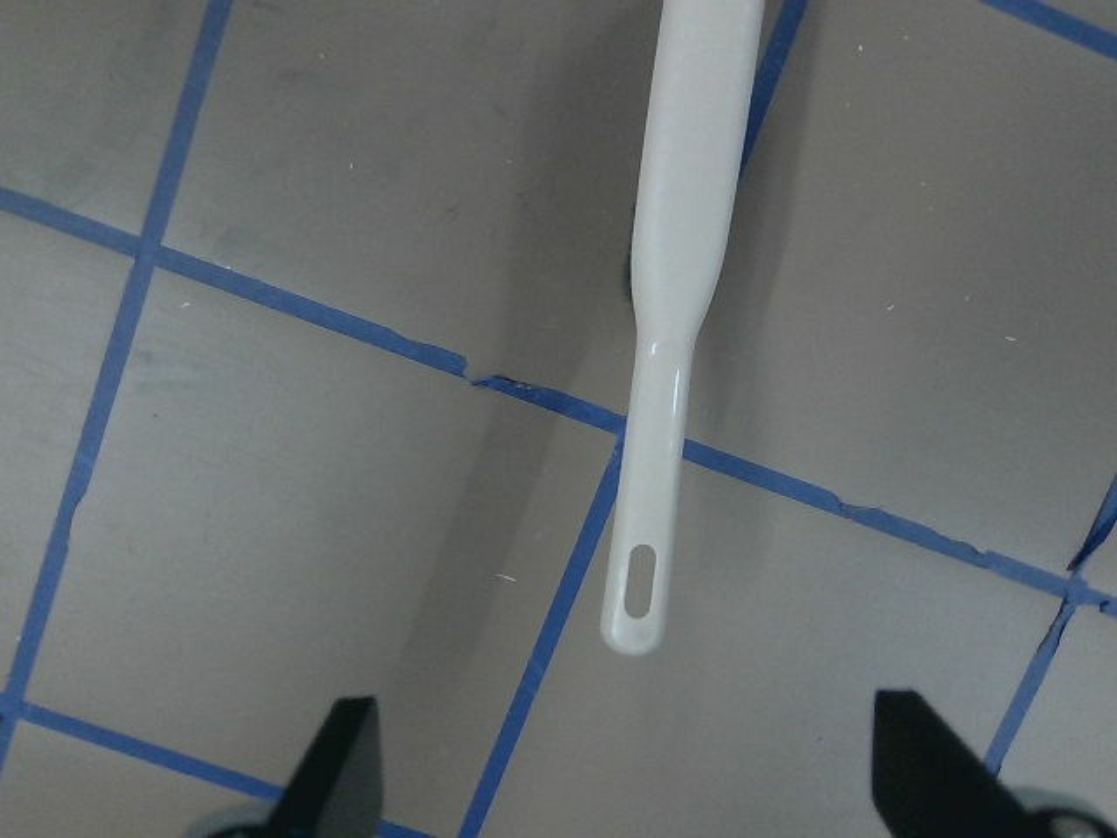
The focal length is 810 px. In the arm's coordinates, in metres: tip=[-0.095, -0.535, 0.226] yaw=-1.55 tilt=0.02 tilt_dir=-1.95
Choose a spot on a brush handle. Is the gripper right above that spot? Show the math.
Brush handle: at (641, 550)
Going straight down, the gripper lands at: (580, 491)
Gap right in the image ≈ 0.021 m
Gap up in the image ≈ -0.007 m
Image right, in the arm's axes = (cos(yaw), sin(yaw)) = (cos(-1.55), sin(-1.55)) = (0.021, -1.000)
Image up, in the arm's axes = (-sin(yaw), cos(yaw)) = (1.000, 0.021)
Move = gap right × image right + gap up × image up = 0.021 × (0.021, -1.000) + (-0.007) × (1.000, 0.021) = (-0.007, -0.021) m
New position = tip + move = (-0.095, -0.535) + (-0.007, -0.021) = (-0.102, -0.556) m
Length of the move = √((-0.007)² + (-0.021)²) = 0.022 m
Lined up (within 0.02 m)? 0.022 ≥ 0.02, so no
